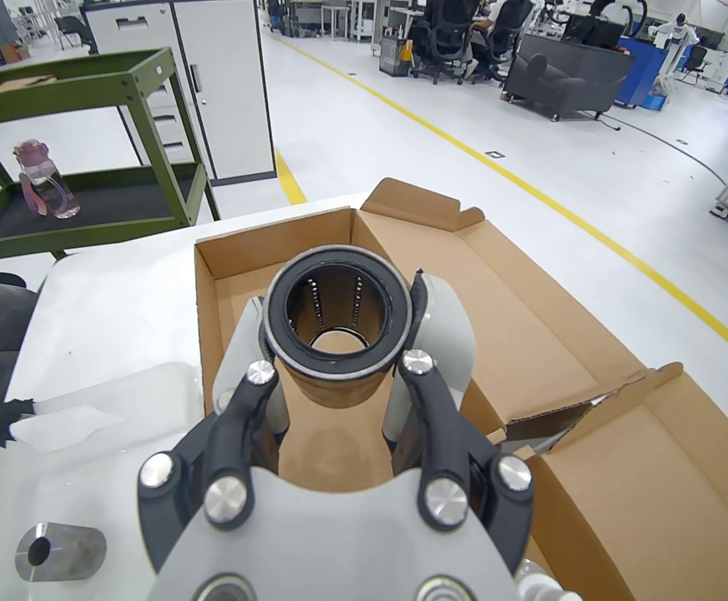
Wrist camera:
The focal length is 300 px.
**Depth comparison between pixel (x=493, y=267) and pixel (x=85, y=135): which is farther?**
pixel (x=85, y=135)

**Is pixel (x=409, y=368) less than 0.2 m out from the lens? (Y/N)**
Y

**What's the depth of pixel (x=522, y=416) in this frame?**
0.24 m

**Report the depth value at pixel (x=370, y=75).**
3.64 m

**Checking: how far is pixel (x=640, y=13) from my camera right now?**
2.46 m

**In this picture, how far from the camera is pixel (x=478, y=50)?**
3.43 m

